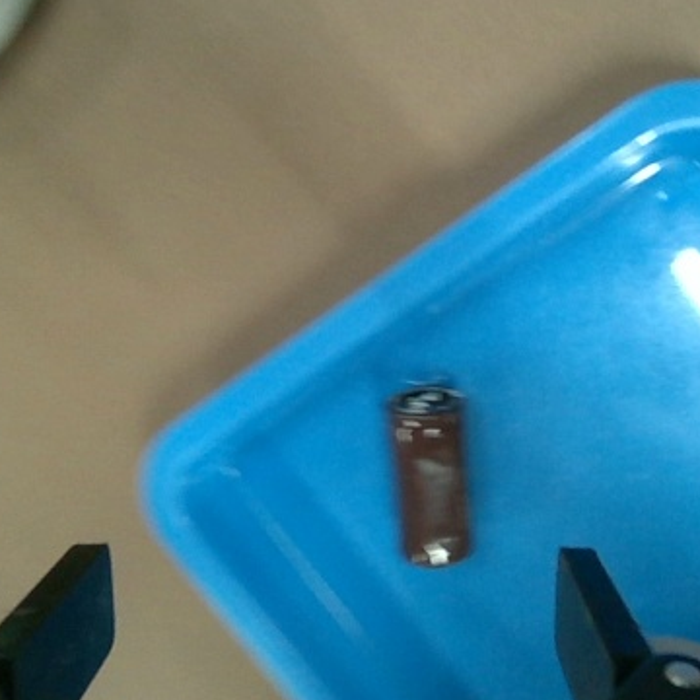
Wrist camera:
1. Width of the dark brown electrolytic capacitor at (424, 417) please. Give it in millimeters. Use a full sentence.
The width of the dark brown electrolytic capacitor at (424, 417) is 23 mm.
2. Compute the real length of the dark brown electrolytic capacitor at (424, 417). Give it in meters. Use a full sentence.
Measured end to end, the dark brown electrolytic capacitor at (424, 417) is approximately 0.064 m.
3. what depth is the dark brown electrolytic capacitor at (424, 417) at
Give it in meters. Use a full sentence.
The z-distance from the camera to the dark brown electrolytic capacitor at (424, 417) is 0.264 m.
